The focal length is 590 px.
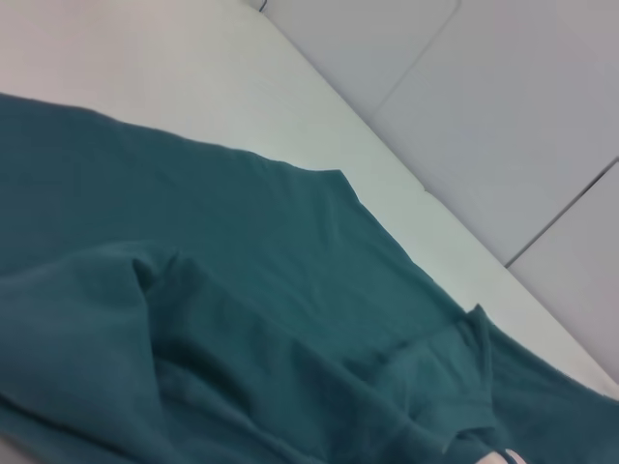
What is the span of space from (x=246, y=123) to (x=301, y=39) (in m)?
0.64

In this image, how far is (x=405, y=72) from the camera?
111.5 cm

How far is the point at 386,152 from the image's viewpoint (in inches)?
42.07

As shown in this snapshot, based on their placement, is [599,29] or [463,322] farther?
[599,29]

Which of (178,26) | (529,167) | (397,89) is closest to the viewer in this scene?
(178,26)

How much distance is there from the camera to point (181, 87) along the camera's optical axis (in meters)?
0.64

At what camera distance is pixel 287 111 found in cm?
84.7

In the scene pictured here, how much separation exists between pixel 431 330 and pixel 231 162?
25.0cm

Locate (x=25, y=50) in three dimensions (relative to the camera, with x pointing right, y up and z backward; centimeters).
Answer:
(-22.3, 14.9, -48.0)

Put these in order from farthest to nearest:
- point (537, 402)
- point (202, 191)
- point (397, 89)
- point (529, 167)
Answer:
point (397, 89), point (529, 167), point (537, 402), point (202, 191)

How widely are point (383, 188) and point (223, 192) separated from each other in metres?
0.41

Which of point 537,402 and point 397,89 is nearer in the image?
point 537,402

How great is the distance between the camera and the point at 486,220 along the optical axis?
39.80 inches

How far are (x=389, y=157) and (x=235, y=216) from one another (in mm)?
611

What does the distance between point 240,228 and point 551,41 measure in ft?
2.39

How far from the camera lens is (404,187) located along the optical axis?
0.96 metres

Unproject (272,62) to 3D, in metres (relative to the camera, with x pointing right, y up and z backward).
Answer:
(-0.053, 0.301, -1.024)

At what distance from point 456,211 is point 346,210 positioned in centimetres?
44.4

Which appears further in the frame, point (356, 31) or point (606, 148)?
point (356, 31)

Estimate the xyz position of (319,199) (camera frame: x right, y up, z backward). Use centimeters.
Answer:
(1.8, 3.9, -62.6)

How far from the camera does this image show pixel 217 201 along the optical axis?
490mm

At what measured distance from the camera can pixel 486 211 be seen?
1.01m

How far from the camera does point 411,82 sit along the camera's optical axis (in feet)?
3.63
